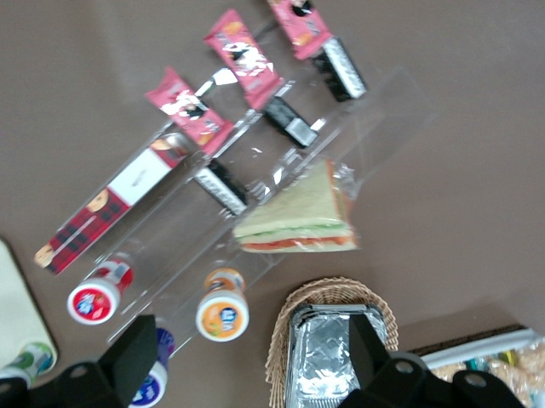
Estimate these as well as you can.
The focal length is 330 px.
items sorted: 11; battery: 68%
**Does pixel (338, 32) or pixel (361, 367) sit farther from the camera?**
pixel (338, 32)

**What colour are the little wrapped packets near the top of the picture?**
They are pink.

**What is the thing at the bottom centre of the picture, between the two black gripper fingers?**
It is a wicker basket holding a shiny silver package.

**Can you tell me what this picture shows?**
Seen from above, a brown surface holds a clear divided tray with pink and black packets, a wrapped sandwich, several small bottles, a red checked box and a wicker basket with a foil-like silver package, with dark gripper fingers at the bottom edge.

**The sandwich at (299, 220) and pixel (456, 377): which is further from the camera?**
the sandwich at (299, 220)

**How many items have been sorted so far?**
11 items have been sorted so far.

